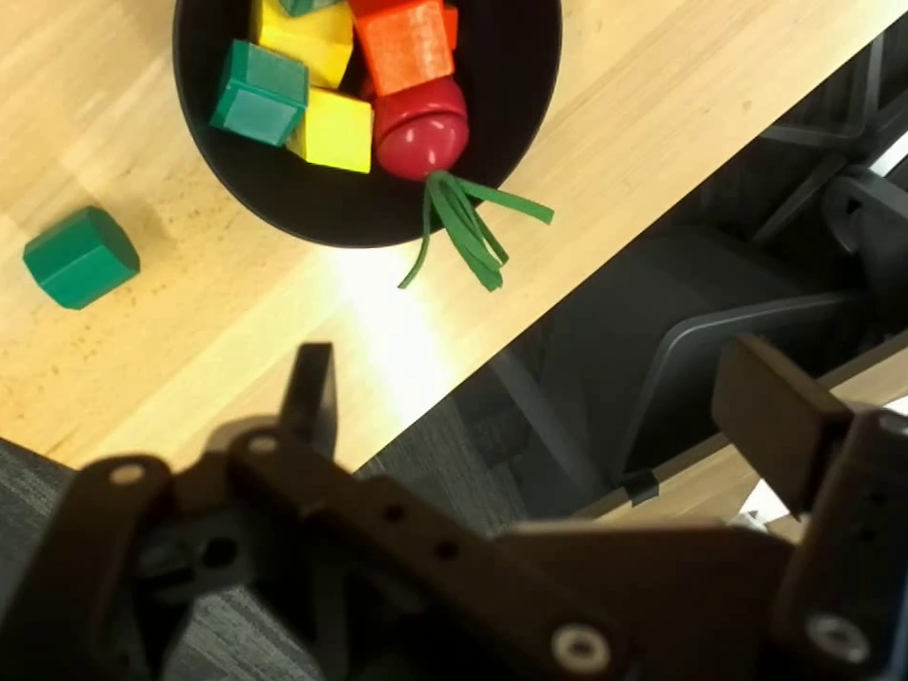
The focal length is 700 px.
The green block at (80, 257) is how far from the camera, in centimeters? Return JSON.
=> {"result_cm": 33.5}
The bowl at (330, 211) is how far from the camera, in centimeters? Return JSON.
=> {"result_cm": 34.6}
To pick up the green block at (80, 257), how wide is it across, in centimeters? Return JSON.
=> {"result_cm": 4.8}
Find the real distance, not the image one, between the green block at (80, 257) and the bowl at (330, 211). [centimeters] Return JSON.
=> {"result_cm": 12.2}
